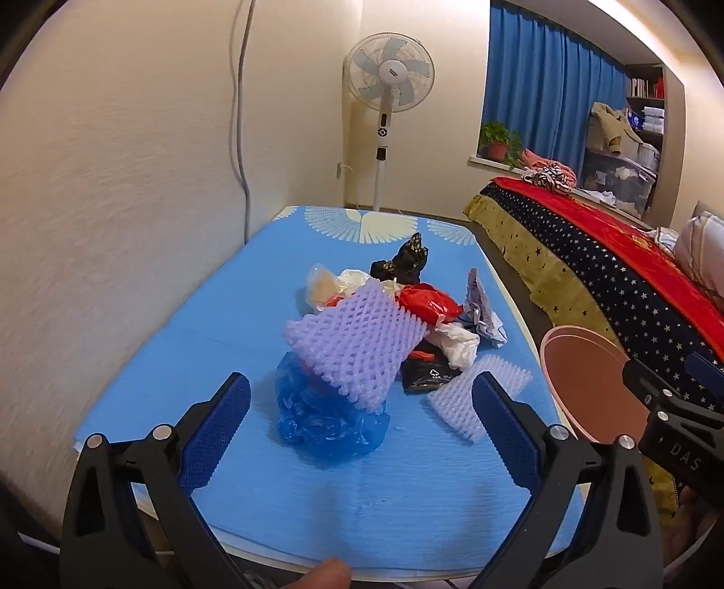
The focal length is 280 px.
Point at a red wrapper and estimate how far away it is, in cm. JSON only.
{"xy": [428, 301], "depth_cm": 29.1}
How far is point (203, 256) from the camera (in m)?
0.365
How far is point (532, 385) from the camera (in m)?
0.243
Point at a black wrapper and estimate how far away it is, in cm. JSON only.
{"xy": [428, 378], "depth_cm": 25.9}
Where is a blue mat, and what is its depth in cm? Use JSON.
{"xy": [158, 362], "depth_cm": 23.2}
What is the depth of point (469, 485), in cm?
16.8
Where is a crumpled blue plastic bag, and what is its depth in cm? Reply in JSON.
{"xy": [326, 417], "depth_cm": 18.6}
